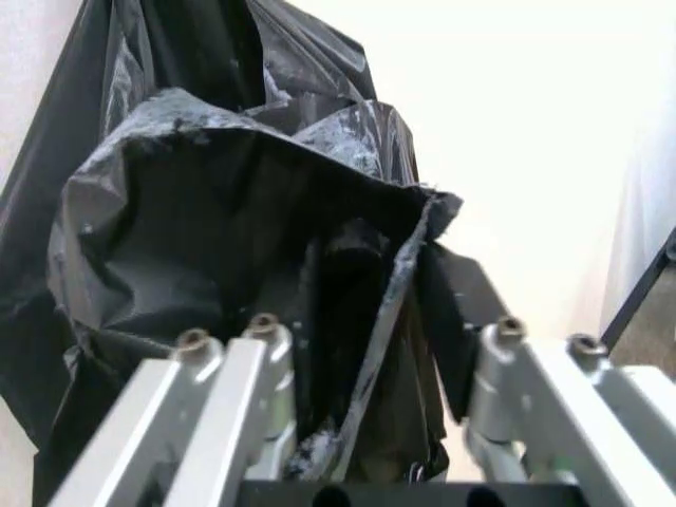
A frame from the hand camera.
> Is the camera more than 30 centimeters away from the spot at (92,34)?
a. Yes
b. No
b
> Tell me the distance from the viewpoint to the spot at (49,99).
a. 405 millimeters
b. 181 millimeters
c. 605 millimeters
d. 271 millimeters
b
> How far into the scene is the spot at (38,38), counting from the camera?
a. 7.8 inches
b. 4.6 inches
a
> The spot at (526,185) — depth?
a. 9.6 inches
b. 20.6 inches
b
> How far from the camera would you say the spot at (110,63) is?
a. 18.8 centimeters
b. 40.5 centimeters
a
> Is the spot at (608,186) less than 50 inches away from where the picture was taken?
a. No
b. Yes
b
